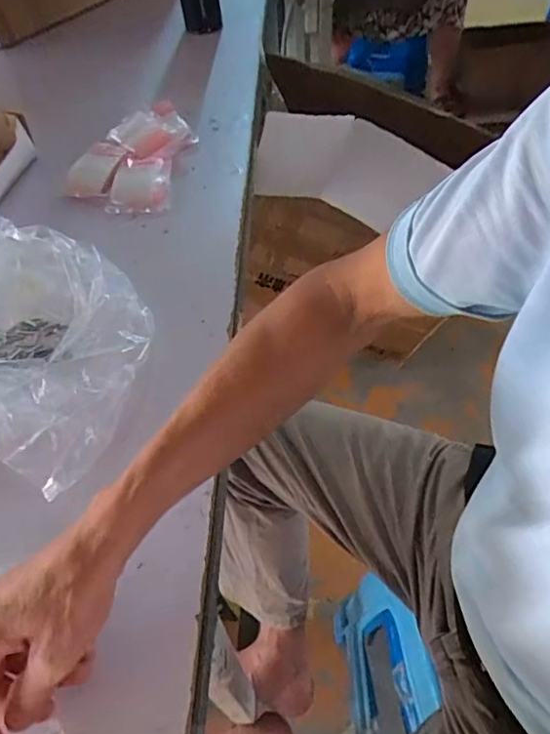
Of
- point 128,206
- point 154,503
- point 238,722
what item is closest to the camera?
point 154,503

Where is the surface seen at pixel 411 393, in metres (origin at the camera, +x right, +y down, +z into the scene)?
(0.337, 0.066, 1.363)

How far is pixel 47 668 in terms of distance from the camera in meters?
0.31

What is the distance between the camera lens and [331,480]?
0.59 meters

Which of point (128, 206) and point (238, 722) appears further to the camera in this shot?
point (238, 722)

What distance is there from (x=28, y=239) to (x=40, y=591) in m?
0.36

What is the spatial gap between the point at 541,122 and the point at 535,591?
26.3 cm

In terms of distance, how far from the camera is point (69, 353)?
0.50 meters

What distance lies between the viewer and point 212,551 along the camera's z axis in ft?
1.38

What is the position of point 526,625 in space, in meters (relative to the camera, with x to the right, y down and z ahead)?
(0.156, 0.160, 0.343)

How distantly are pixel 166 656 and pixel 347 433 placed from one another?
314 millimetres

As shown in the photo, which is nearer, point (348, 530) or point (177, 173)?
point (348, 530)

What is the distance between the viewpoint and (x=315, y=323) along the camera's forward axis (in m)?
0.38

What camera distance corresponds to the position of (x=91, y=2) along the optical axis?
1.10 meters

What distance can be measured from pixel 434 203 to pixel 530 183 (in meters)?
0.06

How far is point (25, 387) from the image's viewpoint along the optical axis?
1.579ft

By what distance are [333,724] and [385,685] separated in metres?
0.12

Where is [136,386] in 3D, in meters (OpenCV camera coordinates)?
(-0.126, 0.017, 0.499)

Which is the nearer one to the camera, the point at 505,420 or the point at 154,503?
the point at 154,503

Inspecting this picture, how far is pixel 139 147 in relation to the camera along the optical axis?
72.9cm

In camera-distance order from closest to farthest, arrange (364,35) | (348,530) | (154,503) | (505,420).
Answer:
(154,503)
(505,420)
(348,530)
(364,35)

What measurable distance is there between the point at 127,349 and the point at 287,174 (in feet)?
1.72

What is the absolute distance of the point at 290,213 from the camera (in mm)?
1082
